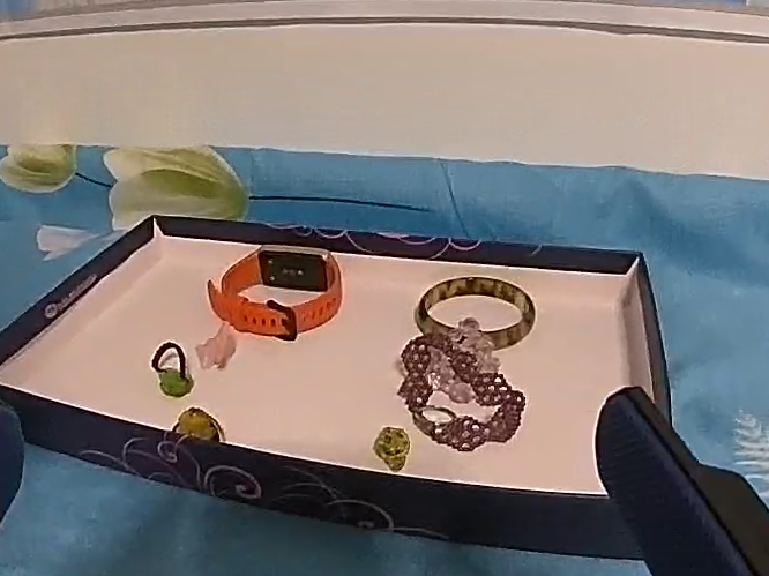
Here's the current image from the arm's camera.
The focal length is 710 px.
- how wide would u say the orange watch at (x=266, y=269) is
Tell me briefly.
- About 7.2 cm.
